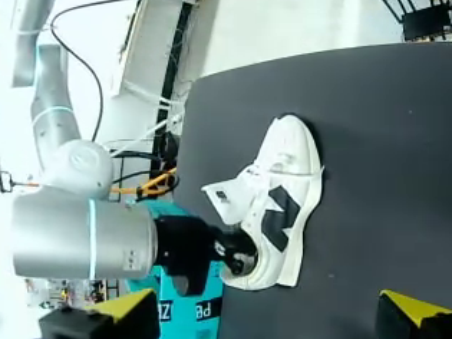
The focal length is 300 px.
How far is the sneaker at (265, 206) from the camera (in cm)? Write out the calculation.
Physical span ≈ 15.4 cm
Endpoints: (221, 217), (320, 194)
Apparent span = sqrt((320 - 221)^2 + (217 - 194)^2) = 102 px
Distance = focal length * physical span / apparent span = 300 * 15.4 / 102 = 45.3 cm
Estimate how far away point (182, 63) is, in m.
3.120
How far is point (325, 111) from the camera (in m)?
0.462
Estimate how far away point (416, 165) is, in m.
0.339
